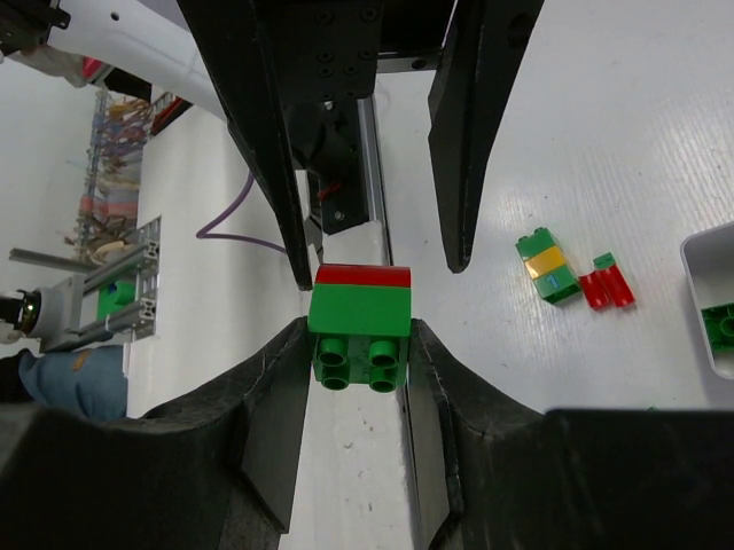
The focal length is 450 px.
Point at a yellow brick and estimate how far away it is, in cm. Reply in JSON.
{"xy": [548, 260], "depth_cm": 39.2}
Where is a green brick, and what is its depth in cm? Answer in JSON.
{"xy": [556, 285], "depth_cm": 38.3}
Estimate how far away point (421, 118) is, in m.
0.55
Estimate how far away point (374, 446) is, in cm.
48.7
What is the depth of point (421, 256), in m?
0.51
